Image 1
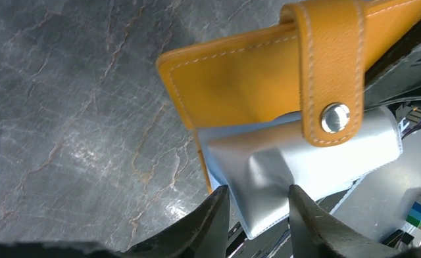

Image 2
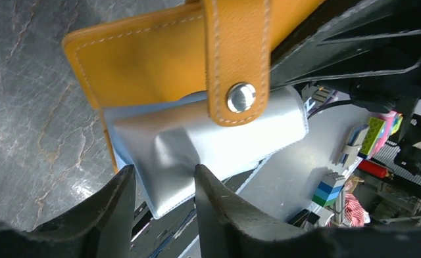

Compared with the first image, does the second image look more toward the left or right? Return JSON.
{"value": "right"}
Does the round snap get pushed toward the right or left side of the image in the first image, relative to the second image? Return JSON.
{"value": "right"}
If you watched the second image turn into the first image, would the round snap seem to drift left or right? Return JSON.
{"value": "right"}
